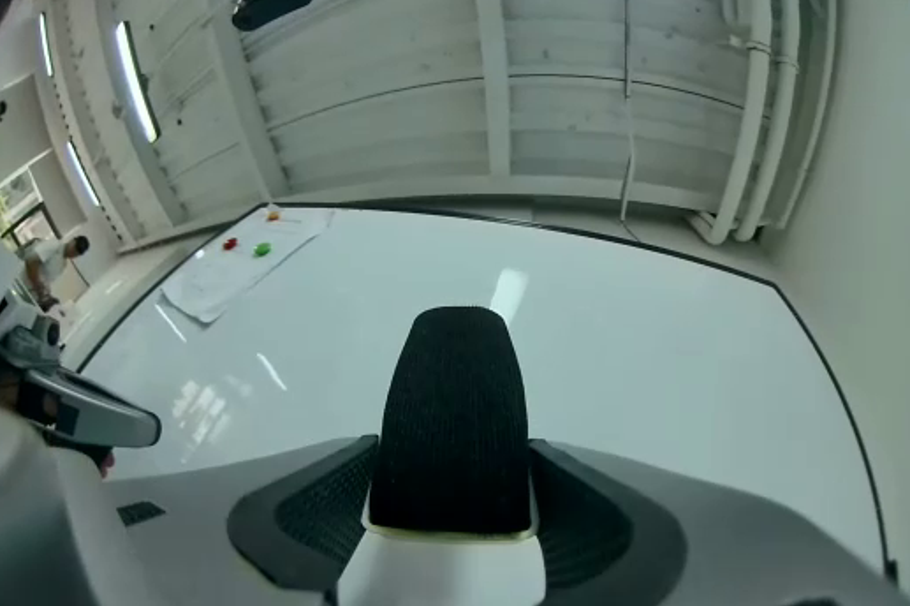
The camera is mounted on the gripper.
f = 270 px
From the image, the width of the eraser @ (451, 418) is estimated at 56 mm.
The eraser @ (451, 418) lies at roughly 97 mm from the camera.
